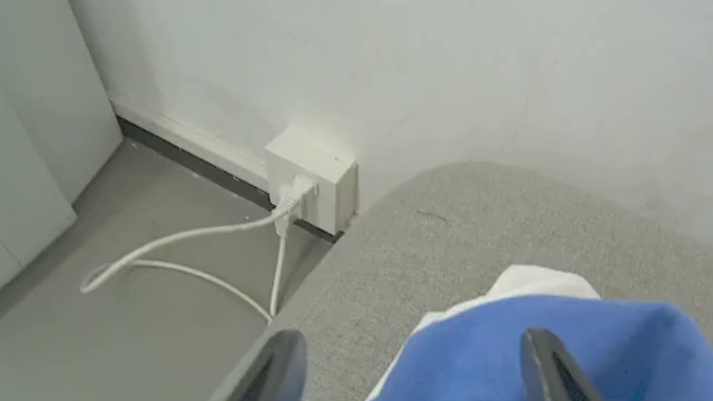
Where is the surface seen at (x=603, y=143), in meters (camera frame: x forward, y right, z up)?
(0.446, 0.205, 0.049)

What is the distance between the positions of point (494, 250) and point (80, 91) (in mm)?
667

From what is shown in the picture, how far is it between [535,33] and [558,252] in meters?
0.195

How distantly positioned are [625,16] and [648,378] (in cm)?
33.9

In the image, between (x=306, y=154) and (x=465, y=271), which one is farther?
(x=306, y=154)

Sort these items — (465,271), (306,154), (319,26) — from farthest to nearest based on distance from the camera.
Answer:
1. (306,154)
2. (319,26)
3. (465,271)

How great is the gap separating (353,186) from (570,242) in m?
0.368

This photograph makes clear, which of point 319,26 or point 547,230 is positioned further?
point 319,26

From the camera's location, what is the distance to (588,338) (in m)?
0.118

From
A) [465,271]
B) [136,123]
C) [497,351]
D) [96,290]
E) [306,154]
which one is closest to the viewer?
[497,351]

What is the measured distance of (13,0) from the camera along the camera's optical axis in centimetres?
63.9

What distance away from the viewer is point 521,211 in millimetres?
339

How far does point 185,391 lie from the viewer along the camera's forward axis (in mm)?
665

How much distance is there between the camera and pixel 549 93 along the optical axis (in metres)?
0.447

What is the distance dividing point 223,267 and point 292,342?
0.706 metres

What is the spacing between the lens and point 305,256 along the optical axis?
0.782 meters

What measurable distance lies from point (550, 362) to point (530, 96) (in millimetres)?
405

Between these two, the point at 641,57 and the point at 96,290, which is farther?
the point at 96,290

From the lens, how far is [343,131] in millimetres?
621

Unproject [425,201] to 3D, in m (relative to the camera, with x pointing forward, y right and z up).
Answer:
(0.353, 0.043, -0.001)

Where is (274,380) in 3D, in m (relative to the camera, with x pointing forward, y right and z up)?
(0.092, -0.014, -0.030)

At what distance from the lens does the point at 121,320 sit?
73.1 centimetres

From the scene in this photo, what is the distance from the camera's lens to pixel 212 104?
730mm
